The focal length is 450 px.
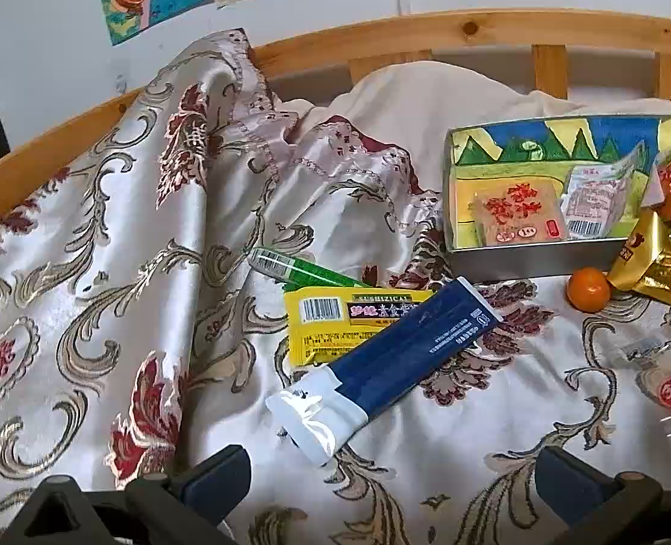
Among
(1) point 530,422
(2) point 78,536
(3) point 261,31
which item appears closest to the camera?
(2) point 78,536

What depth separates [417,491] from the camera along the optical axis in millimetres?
191

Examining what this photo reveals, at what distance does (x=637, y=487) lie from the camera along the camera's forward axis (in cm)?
7.0

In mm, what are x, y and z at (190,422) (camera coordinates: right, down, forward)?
(-81, 79, 225)

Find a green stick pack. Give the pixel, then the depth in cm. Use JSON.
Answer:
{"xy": [300, 270], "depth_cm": 31.9}

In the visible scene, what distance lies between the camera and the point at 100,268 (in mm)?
327

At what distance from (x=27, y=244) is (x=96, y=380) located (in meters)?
0.175

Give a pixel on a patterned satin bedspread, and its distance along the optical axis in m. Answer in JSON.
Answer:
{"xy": [88, 297], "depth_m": 0.304}

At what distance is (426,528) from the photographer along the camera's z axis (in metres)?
0.167

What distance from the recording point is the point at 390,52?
58.9 cm

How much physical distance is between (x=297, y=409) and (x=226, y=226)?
0.850ft

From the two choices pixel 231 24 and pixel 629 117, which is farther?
pixel 231 24

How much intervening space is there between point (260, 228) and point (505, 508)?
1.027ft

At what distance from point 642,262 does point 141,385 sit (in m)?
0.334

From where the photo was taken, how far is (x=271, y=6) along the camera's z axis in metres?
0.646

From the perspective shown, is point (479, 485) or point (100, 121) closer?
point (479, 485)

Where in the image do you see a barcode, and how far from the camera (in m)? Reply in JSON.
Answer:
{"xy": [587, 227], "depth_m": 0.350}

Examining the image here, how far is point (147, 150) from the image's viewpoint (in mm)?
410

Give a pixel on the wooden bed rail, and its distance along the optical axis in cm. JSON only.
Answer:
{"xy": [511, 25], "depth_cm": 51.7}

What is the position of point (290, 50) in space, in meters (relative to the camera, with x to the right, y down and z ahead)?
(-0.077, -0.341, 0.624)

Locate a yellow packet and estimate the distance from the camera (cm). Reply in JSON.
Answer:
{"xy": [329, 320], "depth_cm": 27.8}

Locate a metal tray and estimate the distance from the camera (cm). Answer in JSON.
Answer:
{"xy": [551, 260], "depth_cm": 32.0}

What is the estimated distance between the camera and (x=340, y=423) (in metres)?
0.225
